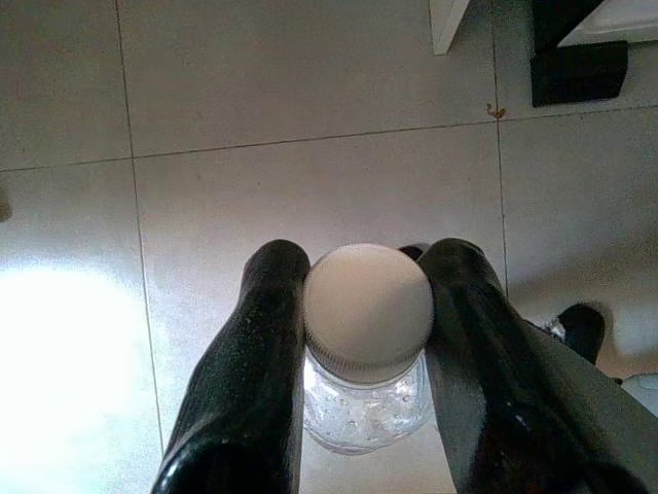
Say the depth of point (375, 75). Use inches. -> 24.8 inches
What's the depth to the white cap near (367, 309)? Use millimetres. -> 81 millimetres
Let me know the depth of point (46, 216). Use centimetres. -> 70.8 centimetres
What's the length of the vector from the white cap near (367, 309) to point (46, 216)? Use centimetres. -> 80.0 centimetres
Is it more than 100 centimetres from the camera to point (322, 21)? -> No
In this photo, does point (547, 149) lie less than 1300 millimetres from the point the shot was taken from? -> Yes
